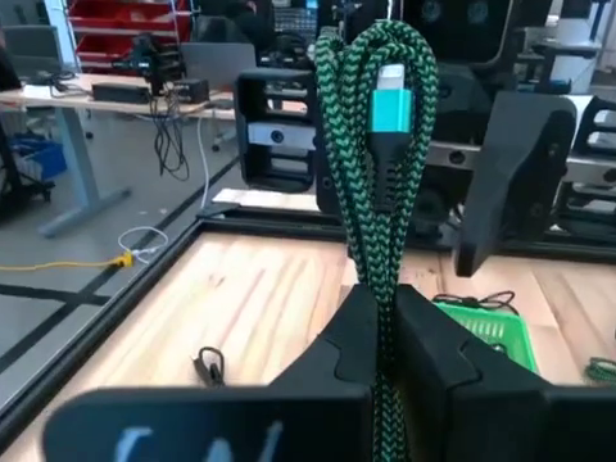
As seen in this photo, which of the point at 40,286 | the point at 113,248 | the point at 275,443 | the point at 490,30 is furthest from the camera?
the point at 113,248

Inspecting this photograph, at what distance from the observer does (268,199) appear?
813 mm

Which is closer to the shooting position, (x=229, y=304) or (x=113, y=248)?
(x=229, y=304)

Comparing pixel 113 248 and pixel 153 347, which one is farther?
pixel 113 248

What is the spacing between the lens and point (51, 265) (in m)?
2.242

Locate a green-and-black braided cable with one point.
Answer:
(377, 193)

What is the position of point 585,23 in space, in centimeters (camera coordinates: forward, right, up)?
(336.0, 239.7, 179.4)

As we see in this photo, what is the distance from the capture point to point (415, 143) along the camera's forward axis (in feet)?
0.318

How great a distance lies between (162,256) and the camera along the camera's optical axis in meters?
0.614

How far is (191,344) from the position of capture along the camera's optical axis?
0.478 m

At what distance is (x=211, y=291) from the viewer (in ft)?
1.851

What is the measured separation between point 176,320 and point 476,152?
1.438 feet

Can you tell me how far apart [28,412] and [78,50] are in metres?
4.991

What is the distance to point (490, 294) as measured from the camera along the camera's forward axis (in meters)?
0.544

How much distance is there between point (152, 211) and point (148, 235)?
348 millimetres

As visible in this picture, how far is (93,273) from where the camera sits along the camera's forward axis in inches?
85.07

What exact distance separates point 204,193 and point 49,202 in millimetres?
1000

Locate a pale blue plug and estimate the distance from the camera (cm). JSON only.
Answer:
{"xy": [392, 104], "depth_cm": 9.4}

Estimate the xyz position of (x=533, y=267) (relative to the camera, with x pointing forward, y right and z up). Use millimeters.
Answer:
(600, 342, -56)
